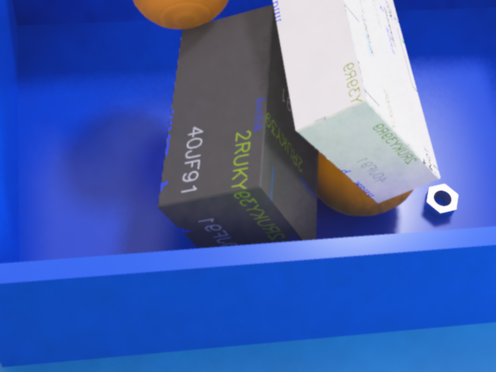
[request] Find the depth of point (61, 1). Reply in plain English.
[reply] The distance from the camera to point (61, 1) is 634 mm.
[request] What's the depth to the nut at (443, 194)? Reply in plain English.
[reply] The nut at (443, 194) has a depth from the camera of 609 mm.
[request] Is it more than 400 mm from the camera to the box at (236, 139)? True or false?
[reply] true
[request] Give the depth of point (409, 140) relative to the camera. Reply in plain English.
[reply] From the viewpoint of this photo, point (409, 140) is 478 mm away.
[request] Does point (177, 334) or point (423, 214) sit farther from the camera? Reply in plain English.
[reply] Comparing point (177, 334) with point (423, 214), the object at greater depth is point (423, 214).
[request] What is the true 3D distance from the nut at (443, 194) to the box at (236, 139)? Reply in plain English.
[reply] A straight line from the nut at (443, 194) to the box at (236, 139) would be 188 mm long.
